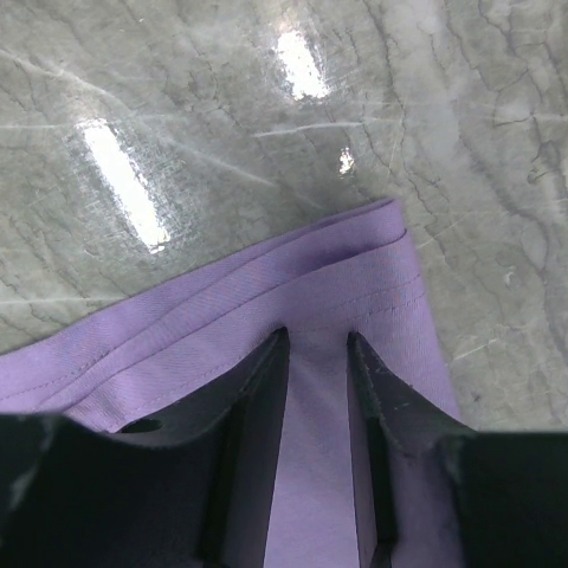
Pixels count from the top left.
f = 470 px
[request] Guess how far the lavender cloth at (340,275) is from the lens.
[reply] ~14.6 cm
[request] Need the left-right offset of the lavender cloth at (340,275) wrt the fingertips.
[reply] right by 0.8 cm
